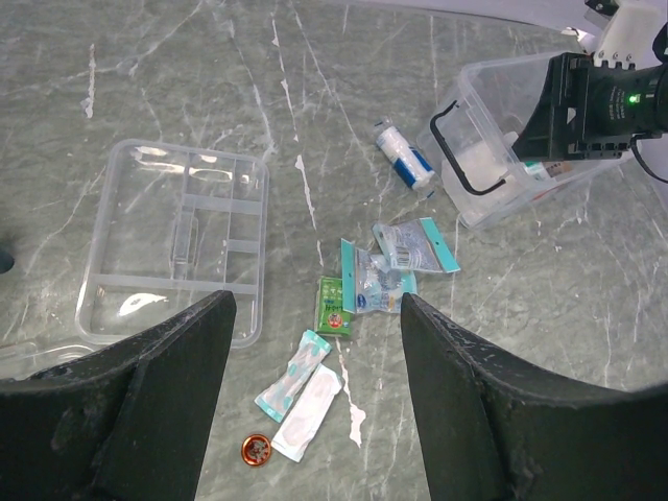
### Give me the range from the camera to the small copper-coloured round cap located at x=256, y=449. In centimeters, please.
35.8 centimeters.

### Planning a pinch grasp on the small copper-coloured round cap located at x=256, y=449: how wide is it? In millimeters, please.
25 millimeters.

